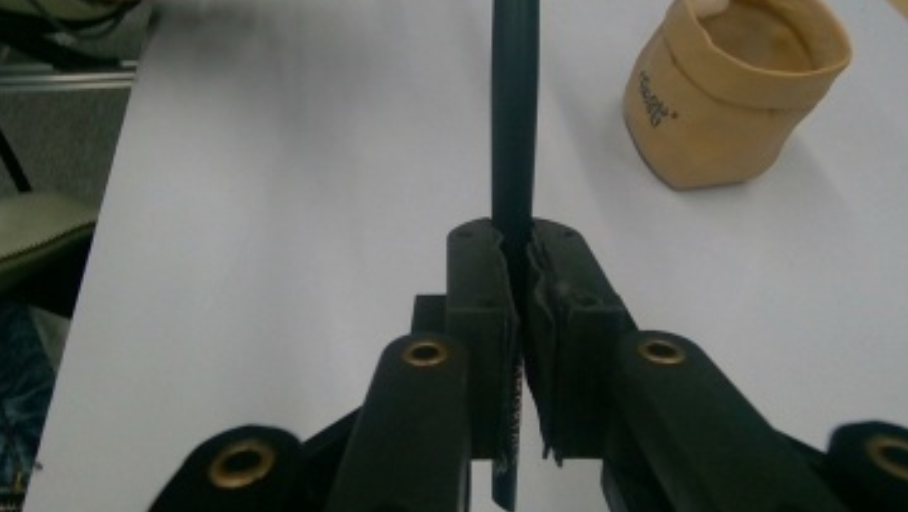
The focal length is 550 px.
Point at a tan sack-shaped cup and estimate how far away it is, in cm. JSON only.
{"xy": [737, 71], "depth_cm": 21.7}
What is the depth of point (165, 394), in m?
0.201
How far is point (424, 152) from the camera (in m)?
0.278
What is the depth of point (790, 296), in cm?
24.6
